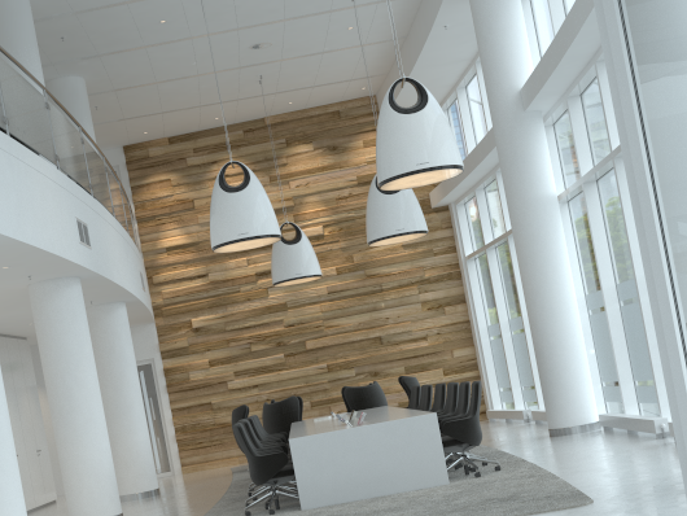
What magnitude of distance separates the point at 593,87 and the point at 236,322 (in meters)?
10.4

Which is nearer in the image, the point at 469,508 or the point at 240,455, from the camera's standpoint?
the point at 469,508

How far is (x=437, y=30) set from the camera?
58.7 ft

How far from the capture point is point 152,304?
2288cm

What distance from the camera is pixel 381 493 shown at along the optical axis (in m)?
11.4

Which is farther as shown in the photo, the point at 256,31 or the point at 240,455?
the point at 240,455

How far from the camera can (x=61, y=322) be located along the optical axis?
1384 centimetres

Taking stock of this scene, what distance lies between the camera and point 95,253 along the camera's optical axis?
14.3 m

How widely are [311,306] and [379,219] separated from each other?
669 centimetres

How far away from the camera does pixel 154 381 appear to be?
22.8 m

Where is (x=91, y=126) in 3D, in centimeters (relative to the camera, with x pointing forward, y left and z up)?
(1822, 398, 207)

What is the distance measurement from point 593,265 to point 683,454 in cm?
952

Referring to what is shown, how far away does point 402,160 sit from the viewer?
1160 cm

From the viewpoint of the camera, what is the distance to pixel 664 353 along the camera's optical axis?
20.9 ft

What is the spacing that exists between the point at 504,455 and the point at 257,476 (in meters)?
3.47

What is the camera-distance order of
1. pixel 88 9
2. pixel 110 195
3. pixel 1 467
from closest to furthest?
pixel 1 467, pixel 88 9, pixel 110 195

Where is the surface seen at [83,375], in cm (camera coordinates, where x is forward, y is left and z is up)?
(1383, 318, -142)

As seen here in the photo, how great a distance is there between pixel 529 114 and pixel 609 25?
30.6 feet

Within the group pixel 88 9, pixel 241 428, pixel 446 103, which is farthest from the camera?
pixel 446 103

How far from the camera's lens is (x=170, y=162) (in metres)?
23.2

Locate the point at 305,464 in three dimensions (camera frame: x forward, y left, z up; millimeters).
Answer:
(11394, 377, -2068)

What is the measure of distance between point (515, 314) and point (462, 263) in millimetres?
2517

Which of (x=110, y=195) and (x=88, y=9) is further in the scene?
(x=110, y=195)
